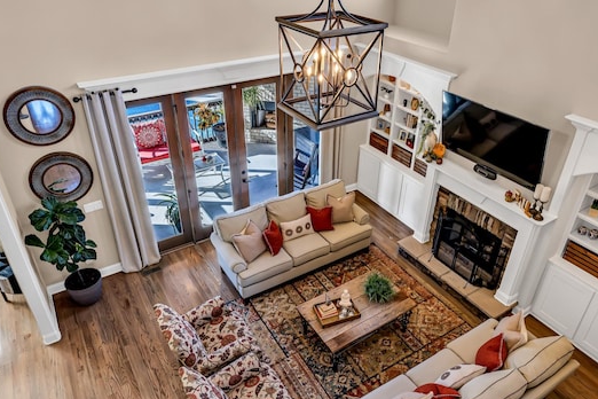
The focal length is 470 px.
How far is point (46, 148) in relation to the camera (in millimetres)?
5393

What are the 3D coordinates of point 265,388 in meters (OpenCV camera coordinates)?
(-0.31, 1.72, 4.32)

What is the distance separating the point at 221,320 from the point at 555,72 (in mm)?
4269

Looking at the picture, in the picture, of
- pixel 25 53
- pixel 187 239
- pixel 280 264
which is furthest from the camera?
pixel 187 239

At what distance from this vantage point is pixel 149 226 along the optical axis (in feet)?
20.9

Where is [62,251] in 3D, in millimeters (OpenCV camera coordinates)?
(-2665, 586, 5379)

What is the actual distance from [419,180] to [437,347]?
2523 millimetres

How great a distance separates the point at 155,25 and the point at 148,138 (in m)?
1.44

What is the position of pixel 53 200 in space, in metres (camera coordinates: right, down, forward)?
(-2.78, 0.00, 5.39)

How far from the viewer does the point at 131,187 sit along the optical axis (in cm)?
598

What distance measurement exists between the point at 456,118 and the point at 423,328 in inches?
102

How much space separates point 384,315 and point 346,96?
8.89 ft

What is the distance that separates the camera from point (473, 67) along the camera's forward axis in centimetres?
545

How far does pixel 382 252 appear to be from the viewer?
6851 mm

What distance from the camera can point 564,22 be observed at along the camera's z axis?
443 cm

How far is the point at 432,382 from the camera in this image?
14.4ft

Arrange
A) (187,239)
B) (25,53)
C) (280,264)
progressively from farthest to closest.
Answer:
(187,239) > (280,264) > (25,53)

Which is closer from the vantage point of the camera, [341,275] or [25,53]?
[25,53]

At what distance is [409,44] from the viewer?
6.17m

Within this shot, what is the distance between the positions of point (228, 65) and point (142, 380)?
379 centimetres

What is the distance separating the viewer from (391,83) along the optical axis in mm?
7010

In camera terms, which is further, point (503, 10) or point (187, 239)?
point (187, 239)

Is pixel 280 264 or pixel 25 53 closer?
pixel 25 53
